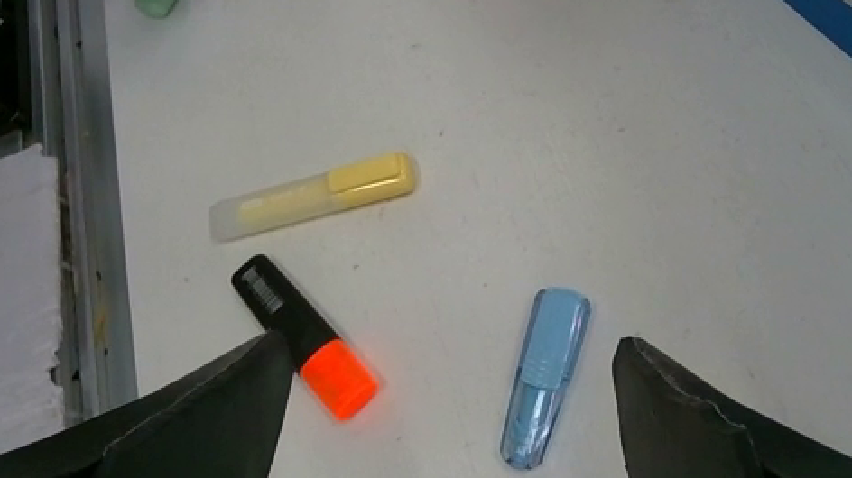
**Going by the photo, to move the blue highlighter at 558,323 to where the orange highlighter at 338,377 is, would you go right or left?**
left

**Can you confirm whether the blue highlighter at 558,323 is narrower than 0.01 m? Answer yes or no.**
no

